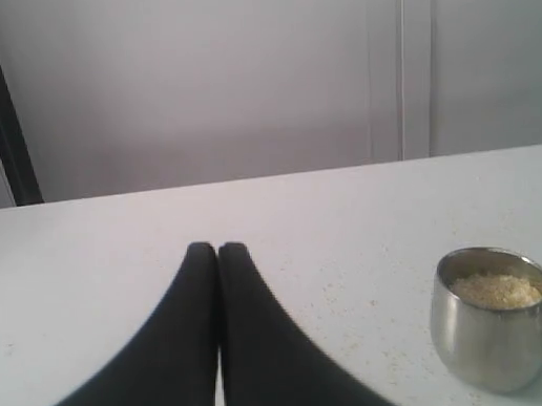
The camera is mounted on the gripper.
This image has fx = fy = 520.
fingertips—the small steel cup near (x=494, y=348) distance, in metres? approximately 0.279 m
